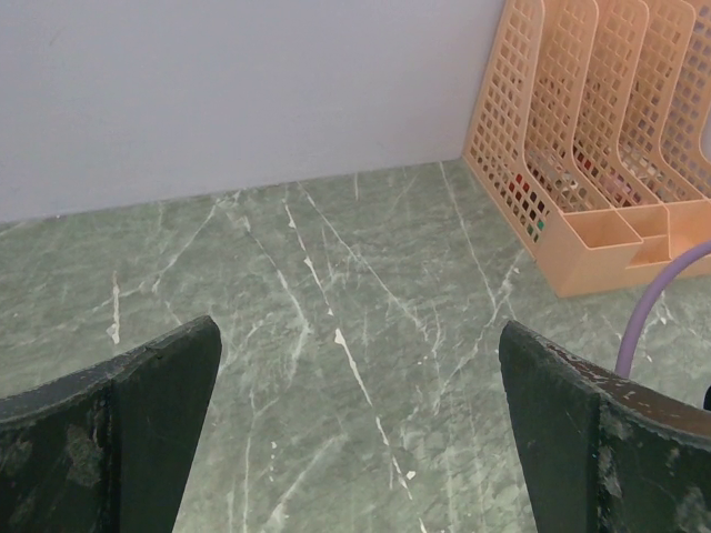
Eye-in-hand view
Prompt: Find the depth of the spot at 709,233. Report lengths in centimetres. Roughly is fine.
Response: 64 cm

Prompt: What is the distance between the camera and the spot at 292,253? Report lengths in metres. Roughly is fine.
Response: 0.62 m

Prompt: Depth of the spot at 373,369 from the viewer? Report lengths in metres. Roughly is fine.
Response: 0.51 m

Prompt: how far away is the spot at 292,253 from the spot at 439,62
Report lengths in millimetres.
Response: 341 mm

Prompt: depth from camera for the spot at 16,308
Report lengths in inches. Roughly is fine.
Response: 21 in

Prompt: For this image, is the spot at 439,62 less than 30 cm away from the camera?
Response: no

